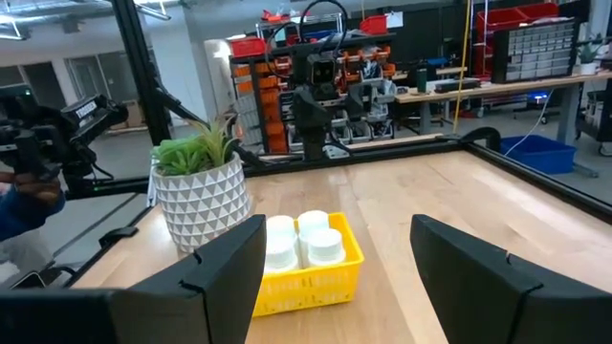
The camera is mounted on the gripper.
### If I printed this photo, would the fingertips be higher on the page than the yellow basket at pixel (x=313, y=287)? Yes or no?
yes

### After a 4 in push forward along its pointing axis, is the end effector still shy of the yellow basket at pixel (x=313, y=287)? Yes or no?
yes

